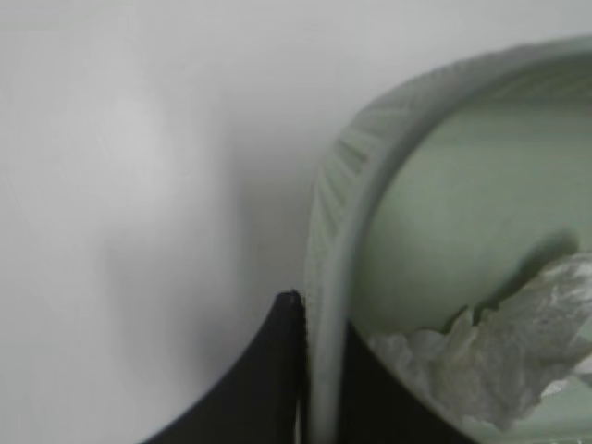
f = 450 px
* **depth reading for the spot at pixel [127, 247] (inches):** 7.8
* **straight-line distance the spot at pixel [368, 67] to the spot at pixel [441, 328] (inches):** 4.6
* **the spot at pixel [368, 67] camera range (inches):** 8.0
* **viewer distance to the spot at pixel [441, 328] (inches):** 7.5
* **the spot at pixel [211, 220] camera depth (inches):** 8.0
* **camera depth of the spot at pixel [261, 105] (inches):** 7.8
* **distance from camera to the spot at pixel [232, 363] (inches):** 8.6
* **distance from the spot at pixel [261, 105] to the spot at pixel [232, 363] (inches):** 4.8
